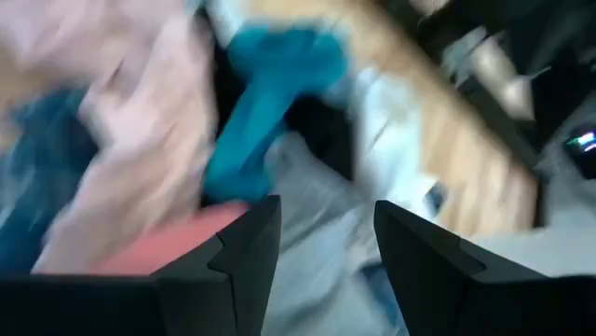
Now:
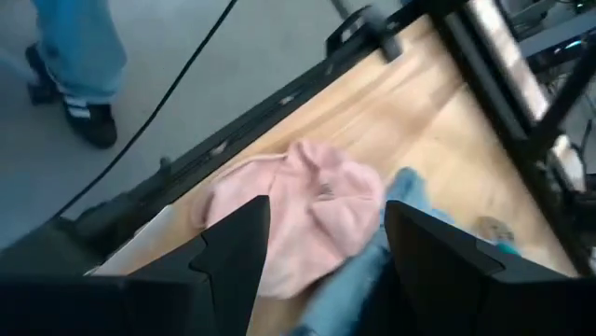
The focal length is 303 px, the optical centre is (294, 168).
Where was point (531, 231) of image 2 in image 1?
[386, 50]
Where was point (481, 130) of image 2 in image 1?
out of view
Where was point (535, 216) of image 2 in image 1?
[390, 38]
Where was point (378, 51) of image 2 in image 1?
out of view
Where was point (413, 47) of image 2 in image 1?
out of view
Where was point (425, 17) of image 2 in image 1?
out of view
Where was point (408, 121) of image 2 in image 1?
out of view
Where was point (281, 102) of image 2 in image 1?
out of view
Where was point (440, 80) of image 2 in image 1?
out of view
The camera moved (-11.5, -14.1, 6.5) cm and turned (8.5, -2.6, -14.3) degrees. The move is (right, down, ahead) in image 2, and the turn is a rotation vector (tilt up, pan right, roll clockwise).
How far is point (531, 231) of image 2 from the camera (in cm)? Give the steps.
Match in image 1: (386, 50)
Lens distortion: small
Without the rotation = (386, 50) rotated by (-8.5, 2.6, 14.3) degrees = (418, 124)
Parallax in x = 418 - 531 = -113 px
Pixels from centre = 418 - 294 = 124 px
Depth = (focal length * move right - pixels from centre * move ahead) / parallax = (303 * (-11.5) - 124 * 6.5) / (-113) = (-3484.5 - 806) / (-113) = -4290.5 / (-113) = 38.0 cm
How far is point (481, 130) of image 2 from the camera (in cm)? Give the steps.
Match in image 1: out of view, so can't triangulate
Depth ≈ 35.6 cm
